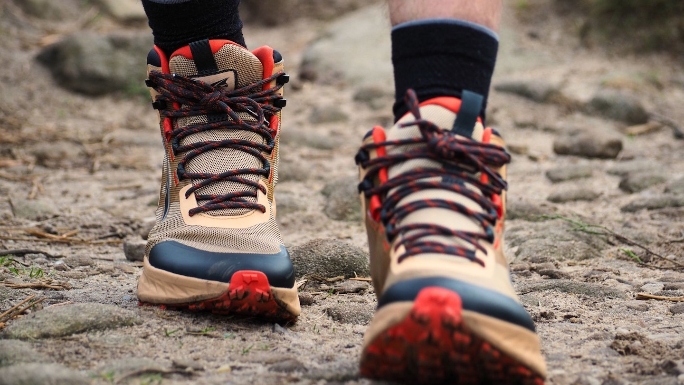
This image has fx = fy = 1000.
Q1. the shoe upper at x=217, y=159 how wide
A1. About 8.6 cm

Q2. Which one is closer up, the shoe upper at x=217, y=159 or the lugged outsole at x=439, y=349?
A2. The lugged outsole

